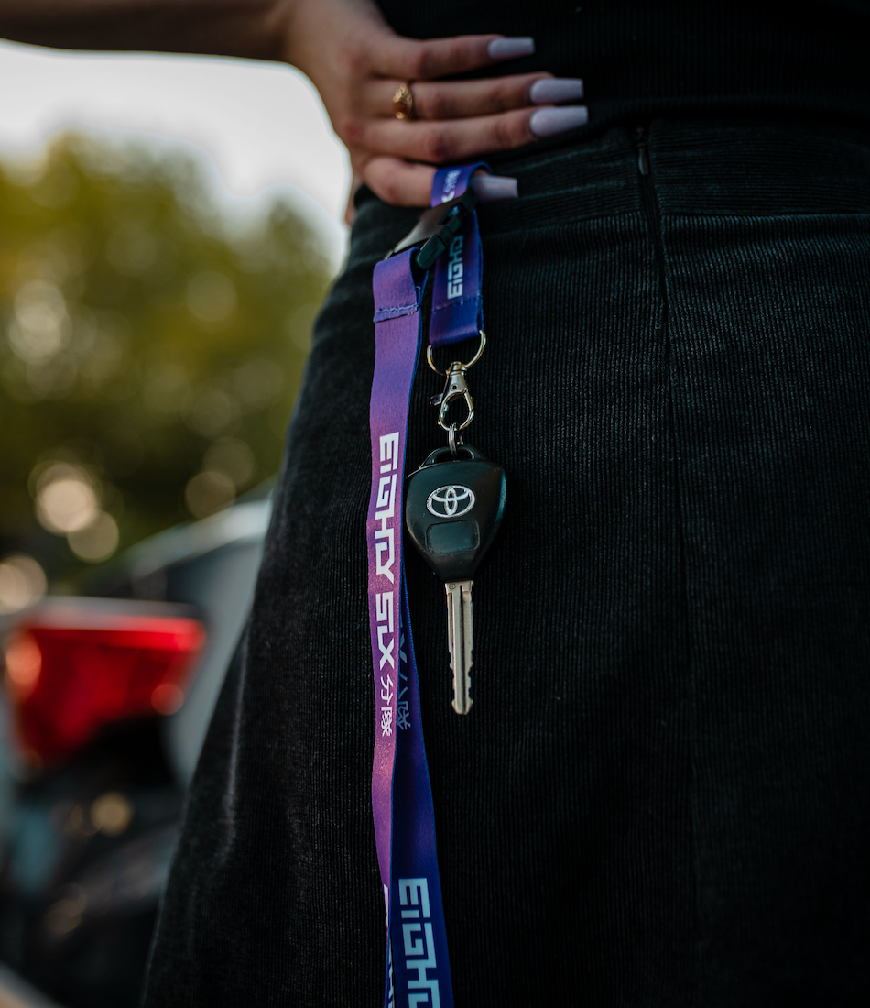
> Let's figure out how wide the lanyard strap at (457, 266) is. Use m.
0.017 metres
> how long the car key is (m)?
0.088 metres
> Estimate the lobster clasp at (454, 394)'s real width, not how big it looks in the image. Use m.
0.012 metres
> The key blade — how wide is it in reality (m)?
0.008 metres
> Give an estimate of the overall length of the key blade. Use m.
0.044 metres
